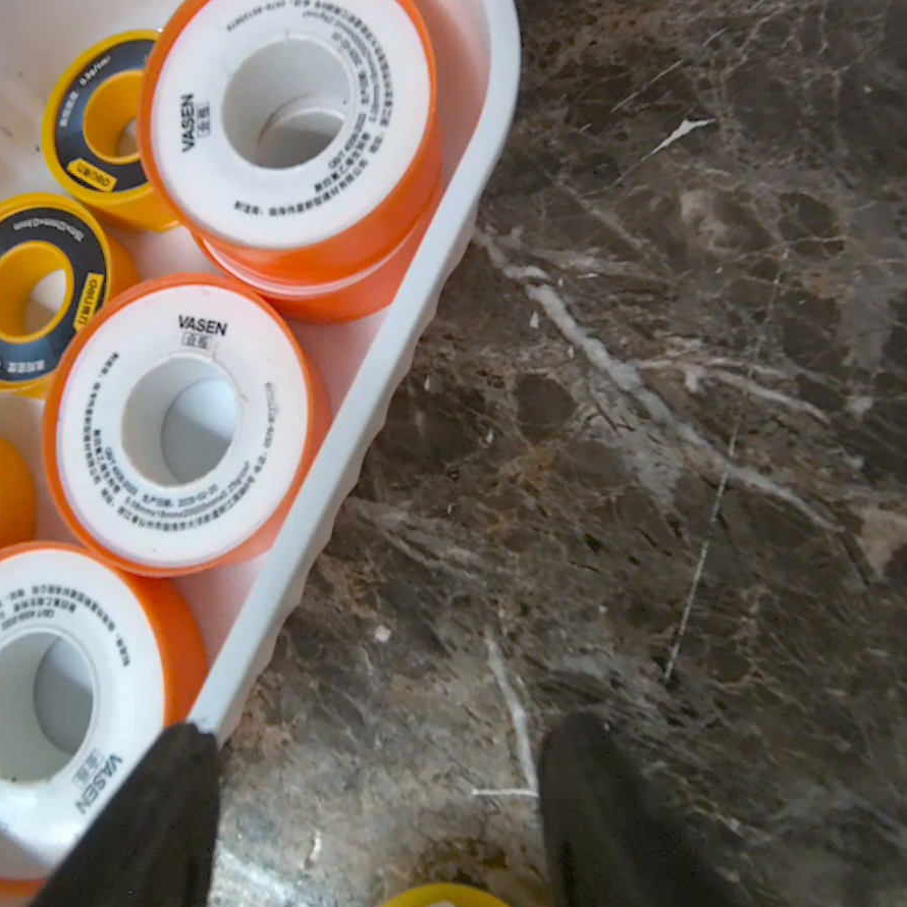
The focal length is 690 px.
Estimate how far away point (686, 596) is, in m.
0.170
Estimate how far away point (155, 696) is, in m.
0.159
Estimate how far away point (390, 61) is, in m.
0.157
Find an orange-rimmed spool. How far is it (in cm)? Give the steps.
Position in the image: (289, 140)
Opposite edges: (138, 128), (435, 108)
Apparent size = √((435 - 138)² + (128 - 108)²) = 298 px
Actual size ≈ 7.2 cm
Depth = focal length × actual size / apparent size = 690 × 7.2 / 298 = 16.7 cm
